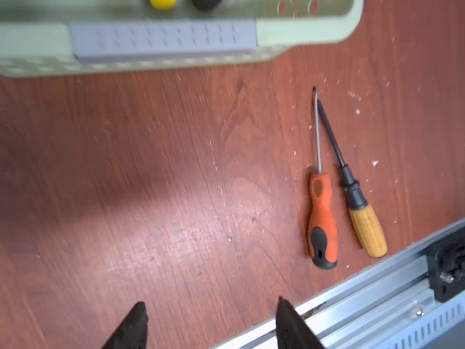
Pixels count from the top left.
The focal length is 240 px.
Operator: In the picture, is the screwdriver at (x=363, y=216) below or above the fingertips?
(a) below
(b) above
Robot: b
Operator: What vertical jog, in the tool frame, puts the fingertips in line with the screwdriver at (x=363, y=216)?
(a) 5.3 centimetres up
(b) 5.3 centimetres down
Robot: b
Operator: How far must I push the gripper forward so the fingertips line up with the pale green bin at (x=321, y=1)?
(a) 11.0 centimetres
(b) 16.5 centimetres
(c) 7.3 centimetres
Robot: a
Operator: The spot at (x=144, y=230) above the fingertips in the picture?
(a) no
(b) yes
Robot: b
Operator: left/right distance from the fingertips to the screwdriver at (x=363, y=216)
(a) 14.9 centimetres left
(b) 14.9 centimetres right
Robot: b
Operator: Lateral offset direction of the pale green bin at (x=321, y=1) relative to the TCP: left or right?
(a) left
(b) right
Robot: b
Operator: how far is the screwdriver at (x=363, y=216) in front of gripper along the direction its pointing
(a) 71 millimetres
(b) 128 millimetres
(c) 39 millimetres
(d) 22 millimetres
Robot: b
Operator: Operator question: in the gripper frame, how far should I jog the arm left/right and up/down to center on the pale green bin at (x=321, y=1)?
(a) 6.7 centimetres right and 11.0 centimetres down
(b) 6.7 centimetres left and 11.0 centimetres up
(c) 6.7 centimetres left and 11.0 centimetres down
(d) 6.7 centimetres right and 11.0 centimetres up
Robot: d
